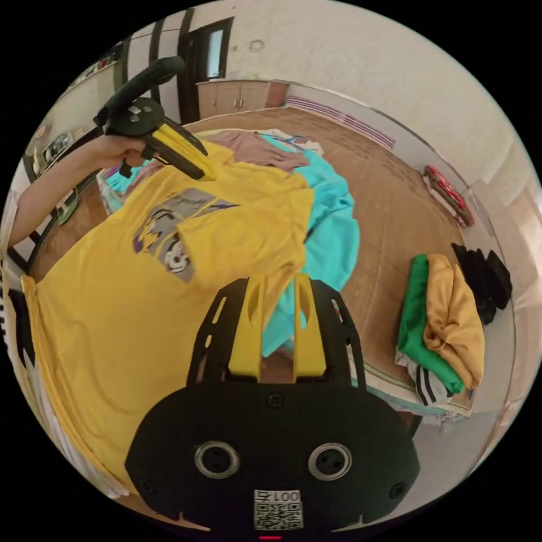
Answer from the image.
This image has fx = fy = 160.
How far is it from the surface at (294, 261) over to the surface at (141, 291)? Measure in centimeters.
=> Around 24.4 cm
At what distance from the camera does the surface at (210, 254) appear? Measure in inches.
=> Around 8.7 in
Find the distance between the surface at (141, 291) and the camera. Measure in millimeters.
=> Around 192 mm
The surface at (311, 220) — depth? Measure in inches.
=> Around 12.0 in
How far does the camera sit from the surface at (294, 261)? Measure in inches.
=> Around 9.6 in
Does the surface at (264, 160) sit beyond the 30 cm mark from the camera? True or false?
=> True
